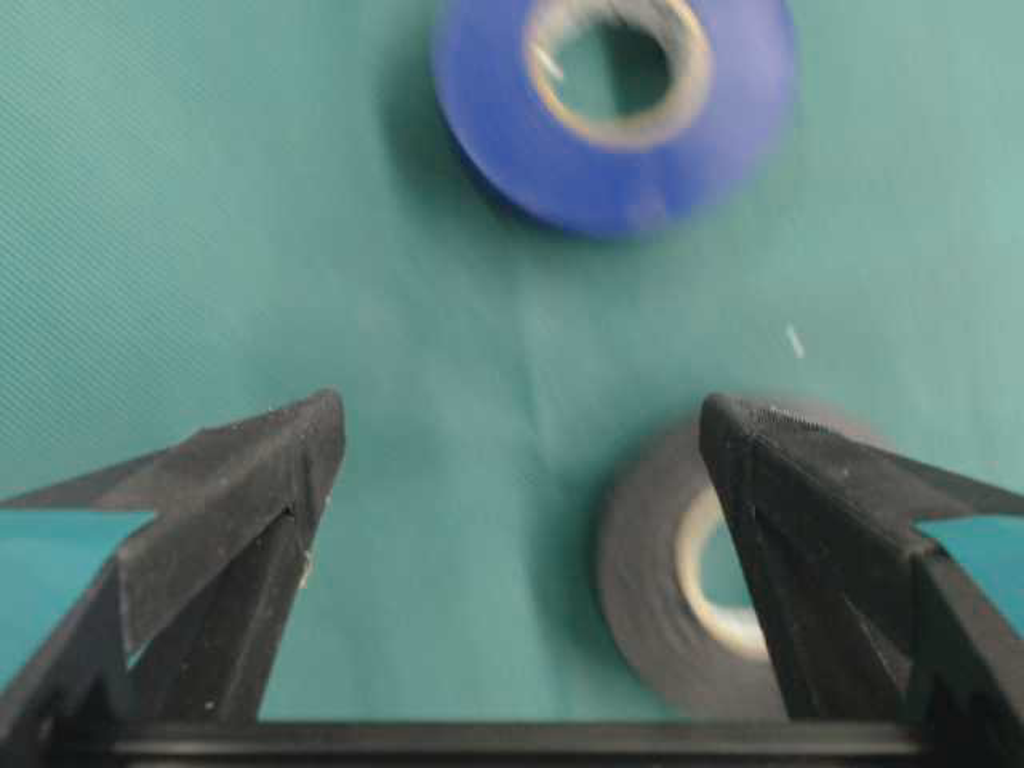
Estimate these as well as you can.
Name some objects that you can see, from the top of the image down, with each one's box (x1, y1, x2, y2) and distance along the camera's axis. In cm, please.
blue tape roll: [434, 0, 795, 237], 21.2 cm
black tape roll: [597, 405, 877, 720], 20.7 cm

